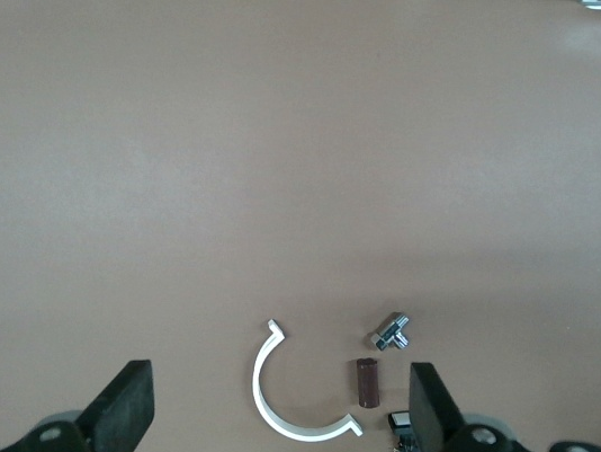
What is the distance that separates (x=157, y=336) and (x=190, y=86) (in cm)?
34.7

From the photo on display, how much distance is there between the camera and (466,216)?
24.57 inches

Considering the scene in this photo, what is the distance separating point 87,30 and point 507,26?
0.592 m

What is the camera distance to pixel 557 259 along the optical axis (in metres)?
0.633

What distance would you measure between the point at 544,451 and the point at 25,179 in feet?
2.739

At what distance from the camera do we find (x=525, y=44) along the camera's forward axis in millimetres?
624

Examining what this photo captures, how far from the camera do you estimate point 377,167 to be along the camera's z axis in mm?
616

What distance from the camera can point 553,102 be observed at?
62.8 cm

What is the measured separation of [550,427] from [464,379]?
0.506ft

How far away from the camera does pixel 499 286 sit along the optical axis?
24.77 inches

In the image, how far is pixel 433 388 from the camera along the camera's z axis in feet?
0.422

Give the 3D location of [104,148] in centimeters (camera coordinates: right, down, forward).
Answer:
(-26.7, -10.6, 59.6)

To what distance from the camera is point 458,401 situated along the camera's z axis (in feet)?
2.064

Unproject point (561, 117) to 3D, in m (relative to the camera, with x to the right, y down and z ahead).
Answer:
(0.384, -0.159, 0.629)

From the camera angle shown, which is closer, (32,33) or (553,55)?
(32,33)

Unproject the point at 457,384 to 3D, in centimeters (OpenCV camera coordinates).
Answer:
(22.8, 23.0, 62.8)

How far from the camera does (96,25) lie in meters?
0.591

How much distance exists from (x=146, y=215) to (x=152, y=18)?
0.887ft

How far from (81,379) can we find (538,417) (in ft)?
2.156
